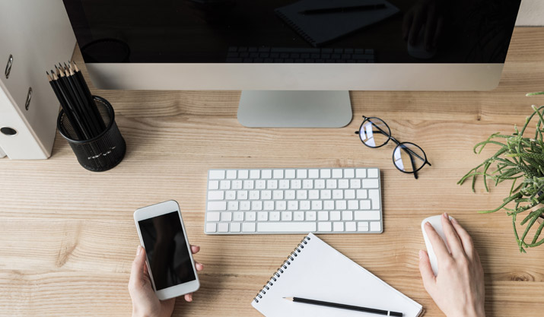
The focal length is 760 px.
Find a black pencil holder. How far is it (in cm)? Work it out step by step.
Position in the image: (97, 145)
Edge pixels: (63, 110), (114, 166)
Size in the image = sqrt((114 - 63)**2 + (166 - 110)**2) = 76 px
True size ~ 12.0 cm
Distance from the camera = focal length * true size / size in the image = 760 * 12.0 / 76 = 120.0 cm
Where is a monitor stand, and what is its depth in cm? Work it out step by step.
Position in the image: (294, 109)
Edge pixels: (238, 109), (351, 109)
Size in the image = 351 - 238 = 113 px
True size ~ 19.0 cm
Distance from the camera = focal length * true size / size in the image = 760 * 19.0 / 113 = 127.8 cm
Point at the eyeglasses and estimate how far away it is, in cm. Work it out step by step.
Position in the image: (402, 150)
Edge pixels: (361, 123), (422, 167)
Size in the image = sqrt((422 - 361)**2 + (167 - 123)**2) = 75 px
True size ~ 12.2 cm
Distance from the camera = focal length * true size / size in the image = 760 * 12.2 / 75 = 123.6 cm
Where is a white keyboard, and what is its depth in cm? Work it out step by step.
Position in the image: (294, 201)
Edge pixels: (207, 203), (380, 200)
Size in the image = sqrt((380 - 207)**2 + (203 - 200)**2) = 173 px
True size ~ 26.9 cm
Distance from the camera = focal length * true size / size in the image = 760 * 26.9 / 173 = 118.2 cm
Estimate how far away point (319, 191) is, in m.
1.181
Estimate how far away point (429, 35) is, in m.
1.117
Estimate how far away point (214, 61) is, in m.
1.163
